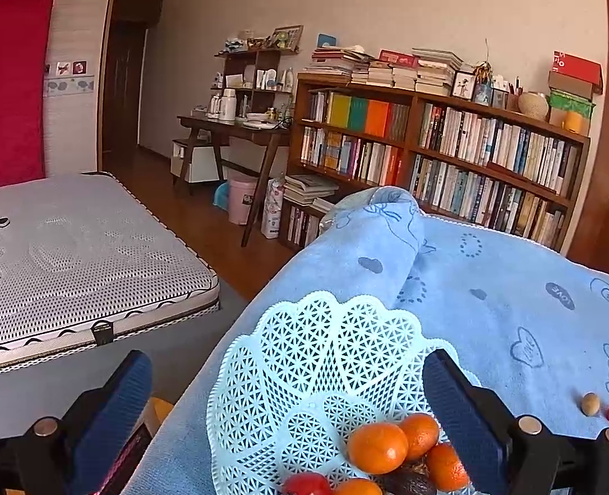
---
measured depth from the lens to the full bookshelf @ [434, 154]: 1493 mm
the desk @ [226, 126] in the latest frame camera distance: 2225 mm
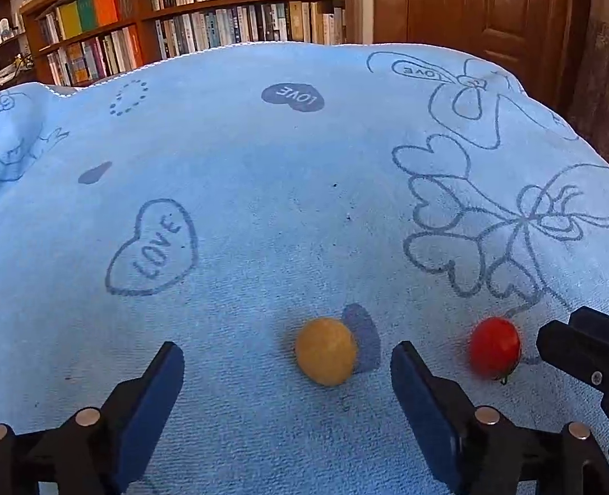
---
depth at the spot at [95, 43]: 1179 mm
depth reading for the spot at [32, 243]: 194 mm
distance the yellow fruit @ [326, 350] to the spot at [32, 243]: 219 mm
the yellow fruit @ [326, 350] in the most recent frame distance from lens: 133 mm
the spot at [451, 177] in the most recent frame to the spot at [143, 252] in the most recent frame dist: 221 mm
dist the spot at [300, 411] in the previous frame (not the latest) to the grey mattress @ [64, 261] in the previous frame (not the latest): 1118 mm
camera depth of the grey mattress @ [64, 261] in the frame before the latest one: 980 mm
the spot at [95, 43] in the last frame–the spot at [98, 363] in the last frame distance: 1684 mm
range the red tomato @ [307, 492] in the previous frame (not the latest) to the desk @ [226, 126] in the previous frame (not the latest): 2341 mm
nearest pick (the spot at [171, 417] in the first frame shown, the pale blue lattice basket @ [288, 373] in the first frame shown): the spot at [171, 417] in the first frame shown
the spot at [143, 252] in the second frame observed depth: 192 mm
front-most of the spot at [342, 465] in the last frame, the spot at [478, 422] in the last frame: the spot at [478, 422] in the last frame
